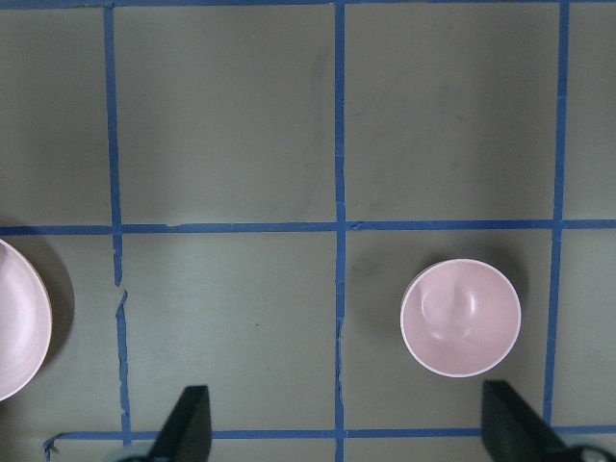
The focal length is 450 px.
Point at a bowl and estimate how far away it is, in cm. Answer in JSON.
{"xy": [460, 313], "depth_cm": 48.9}
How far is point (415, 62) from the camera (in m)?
0.465
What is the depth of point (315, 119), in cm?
47.1
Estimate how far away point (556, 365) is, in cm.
50.1
